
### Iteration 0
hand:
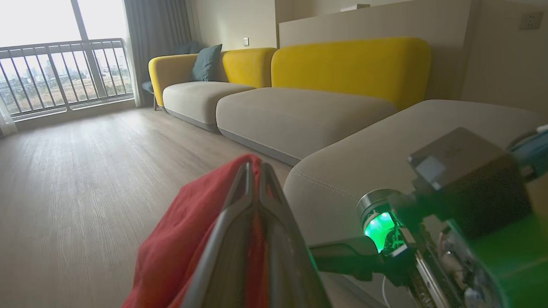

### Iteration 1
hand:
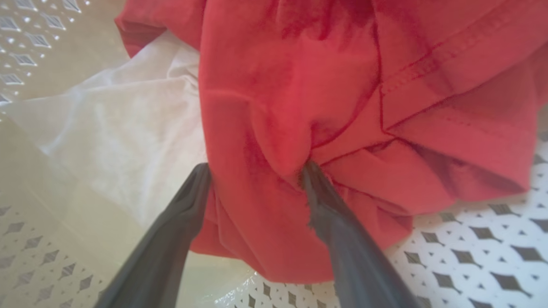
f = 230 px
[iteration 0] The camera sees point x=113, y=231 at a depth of 0.96 metres.
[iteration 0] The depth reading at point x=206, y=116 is 1.88 metres.
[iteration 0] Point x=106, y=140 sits 2.02 metres from the camera.
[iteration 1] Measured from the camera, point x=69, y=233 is 0.14 metres away.
